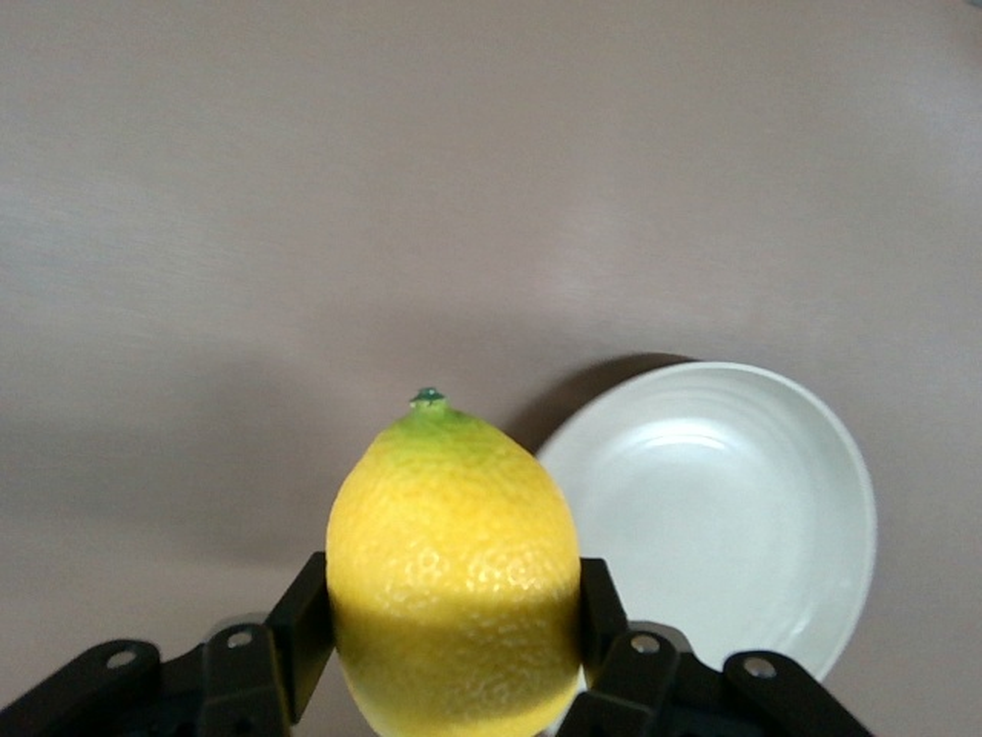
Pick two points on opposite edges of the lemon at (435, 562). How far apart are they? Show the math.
Actual size ≈ 5.9 cm
Edge pixels: (327, 562), (579, 562)
Size in pixels = 579 − 327 = 252 px
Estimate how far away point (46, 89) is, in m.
0.21
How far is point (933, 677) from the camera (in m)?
0.34
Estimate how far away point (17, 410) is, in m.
0.22
